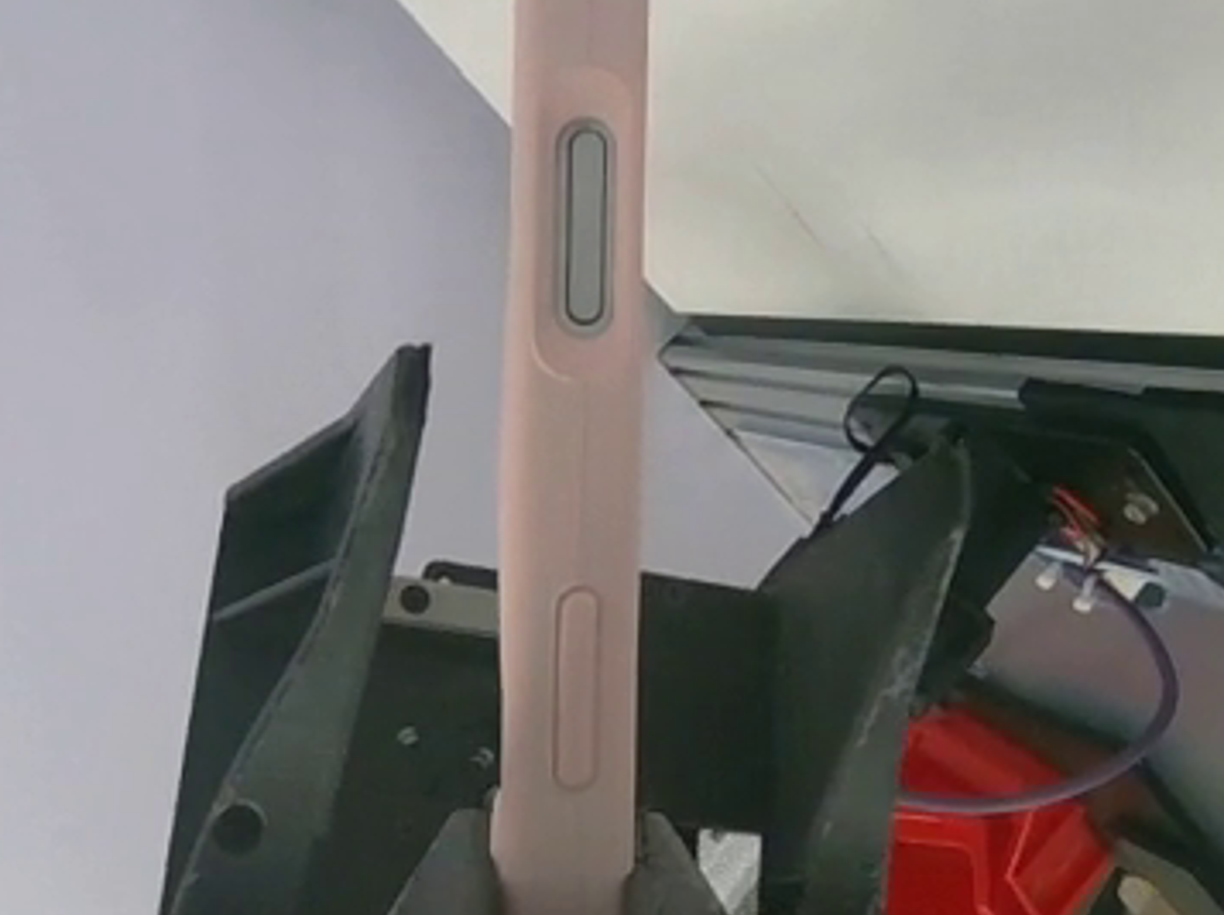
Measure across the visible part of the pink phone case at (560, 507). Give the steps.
True span ≈ 1.2 cm
Edge pixels: (503, 506), (640, 510)
Span in the image = √((640 − 503)² + (510 − 506)²) = 137 px
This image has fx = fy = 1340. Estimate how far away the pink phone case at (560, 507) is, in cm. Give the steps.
Distance = focal length × true span ÷ span in the image = 1340 × 1.2 ÷ 137 = 11.7 cm
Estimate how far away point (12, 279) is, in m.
0.703
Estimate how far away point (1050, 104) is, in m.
0.392
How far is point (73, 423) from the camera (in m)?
0.730
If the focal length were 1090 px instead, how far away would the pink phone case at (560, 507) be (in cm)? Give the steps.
Distance = focal length × true span ÷ span in the image = 1090 × 1.2 ÷ 137 = 9.5 cm
